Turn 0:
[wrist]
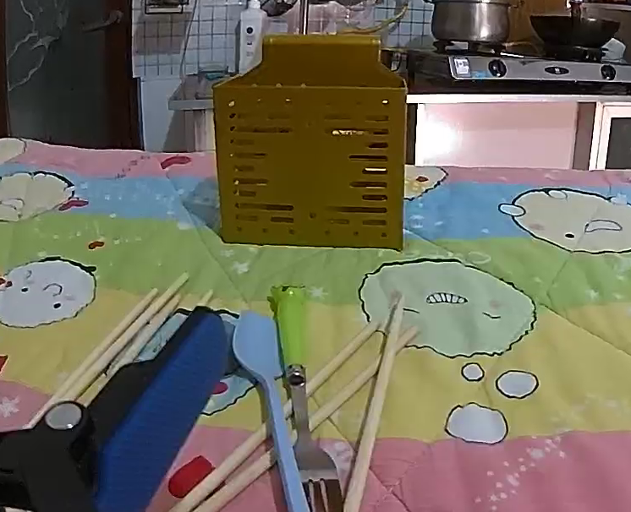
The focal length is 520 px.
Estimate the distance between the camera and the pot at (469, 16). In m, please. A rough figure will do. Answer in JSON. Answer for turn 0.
{"value_m": 1.35}
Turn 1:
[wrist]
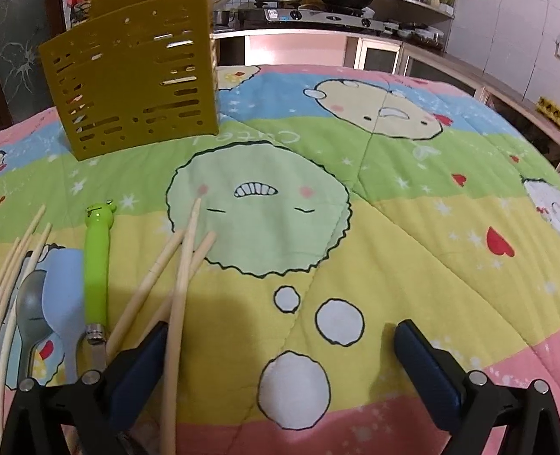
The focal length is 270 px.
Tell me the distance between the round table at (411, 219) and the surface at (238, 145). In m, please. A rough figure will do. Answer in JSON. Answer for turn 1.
{"value_m": 0.13}
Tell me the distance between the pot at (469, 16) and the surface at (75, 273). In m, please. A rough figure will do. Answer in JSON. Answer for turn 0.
{"value_m": 1.35}
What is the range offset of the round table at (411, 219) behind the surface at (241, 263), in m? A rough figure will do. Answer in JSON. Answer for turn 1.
{"value_m": 0.02}
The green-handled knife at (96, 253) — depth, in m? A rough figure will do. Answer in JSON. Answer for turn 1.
{"value_m": 0.12}
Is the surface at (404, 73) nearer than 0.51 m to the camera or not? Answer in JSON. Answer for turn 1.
{"value": false}
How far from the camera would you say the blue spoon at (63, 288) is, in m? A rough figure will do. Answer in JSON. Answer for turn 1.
{"value_m": 0.11}
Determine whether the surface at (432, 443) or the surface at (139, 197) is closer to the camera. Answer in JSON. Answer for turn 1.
{"value": "surface at (432, 443)"}
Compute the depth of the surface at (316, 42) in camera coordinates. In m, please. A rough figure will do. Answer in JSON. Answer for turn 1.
{"value_m": 1.04}
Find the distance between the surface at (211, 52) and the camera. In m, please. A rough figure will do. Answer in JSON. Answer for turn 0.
{"value_m": 1.64}
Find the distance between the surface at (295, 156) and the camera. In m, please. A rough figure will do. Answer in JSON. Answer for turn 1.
{"value_m": 0.19}
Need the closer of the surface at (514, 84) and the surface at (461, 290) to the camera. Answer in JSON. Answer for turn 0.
{"value": "surface at (461, 290)"}
